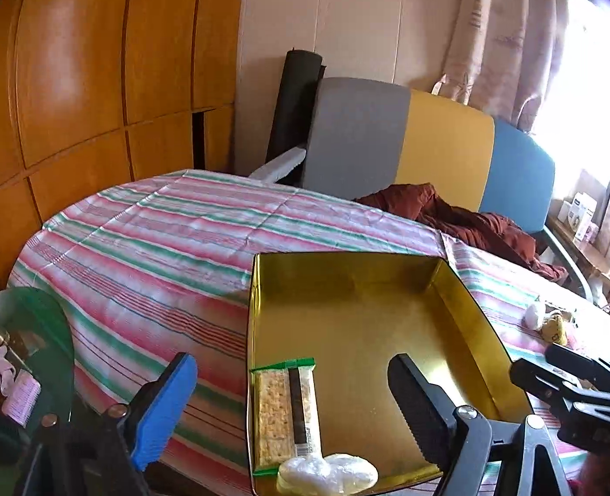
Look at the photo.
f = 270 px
Q1. which of the point at <453, 193> and the point at <394, 330> does the camera see from farther away
A1. the point at <453, 193>

Q2. From the camera's point of view, is the point at <495, 307> more than 0.68 m away? Reply YES or NO.
A2. NO

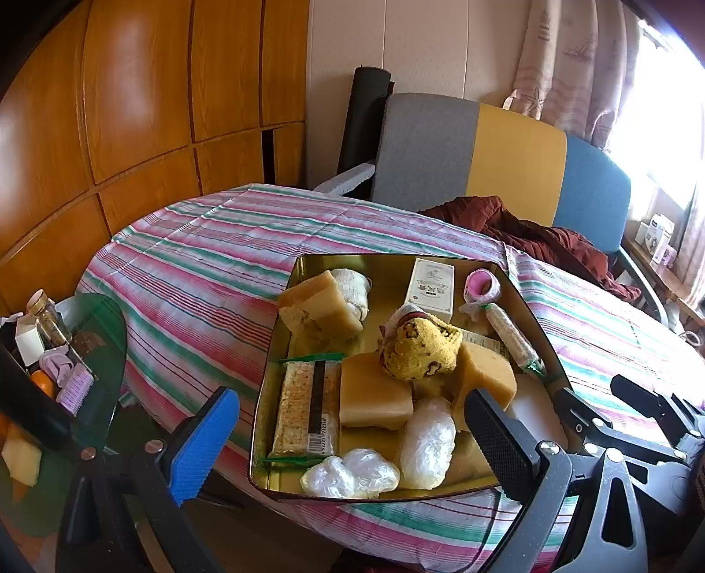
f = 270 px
Q3. which of the point at <240, 165> and the point at <312, 141> does the camera see from farther away
A3. the point at <312, 141>

Q4. From the camera's point of view, is the point at <338, 341> more than 0.36 m away? Reply YES or NO.
A4. NO

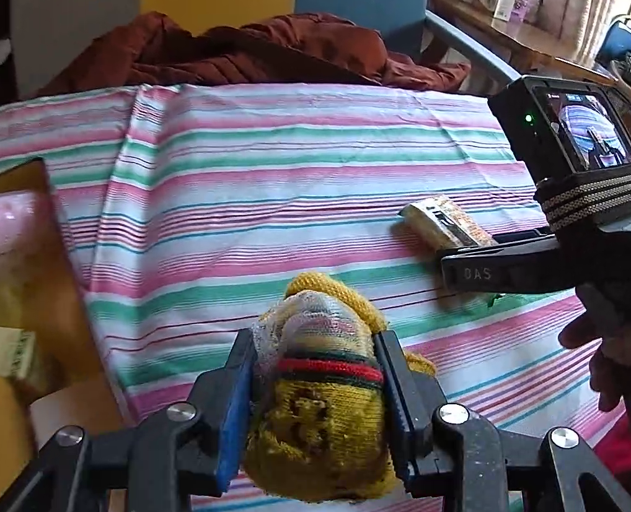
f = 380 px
Q5. which of the point at <383, 251> and the point at <212, 122> does the camera see from farther away
A5. the point at <212, 122>

Q6. From the camera's point of view, is the point at <203, 63> more than 0.2 m away? Reply YES or NO.
A6. YES

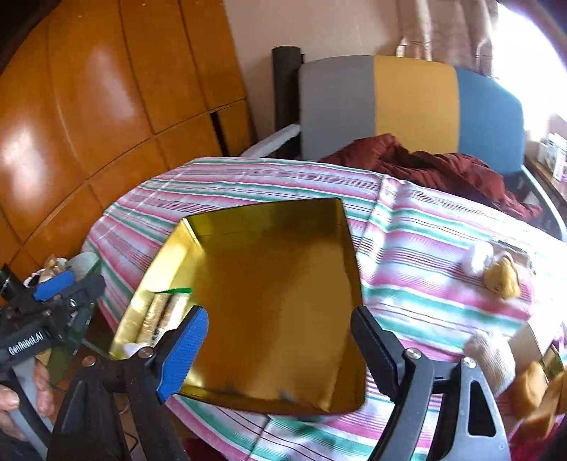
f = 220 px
Q7. which of the point at <168, 275> and the point at <353, 188> does the camera see from farther away
A7. the point at <353, 188>

Q8. From the camera's point of view, is the point at <213, 352> more than 0.1 m away? Reply YES or NO.
A8. YES

